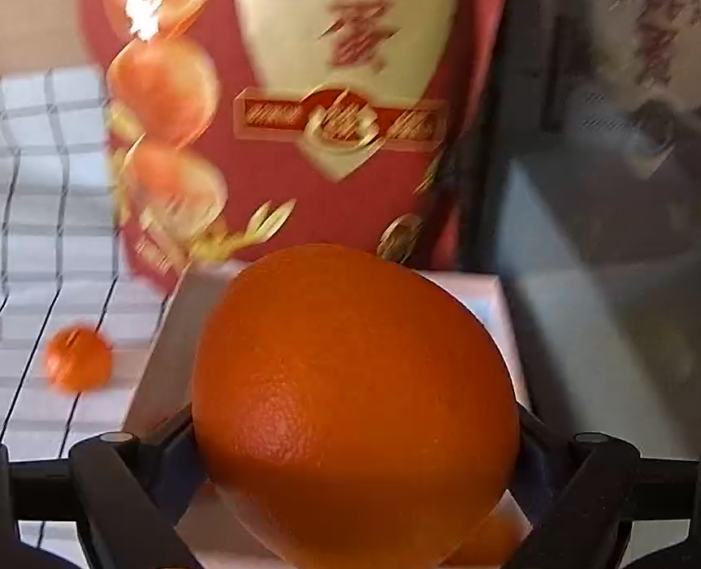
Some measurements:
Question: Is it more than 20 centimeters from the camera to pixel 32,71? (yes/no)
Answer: Yes.

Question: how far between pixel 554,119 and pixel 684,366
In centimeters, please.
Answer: I get 23.5 centimeters.

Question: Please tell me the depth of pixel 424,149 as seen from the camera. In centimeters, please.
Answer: 33.8 centimeters from the camera.

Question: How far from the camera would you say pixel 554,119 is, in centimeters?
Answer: Pixel 554,119 sits about 39.7 centimeters away.

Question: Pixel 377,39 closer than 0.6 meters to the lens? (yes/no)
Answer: Yes.

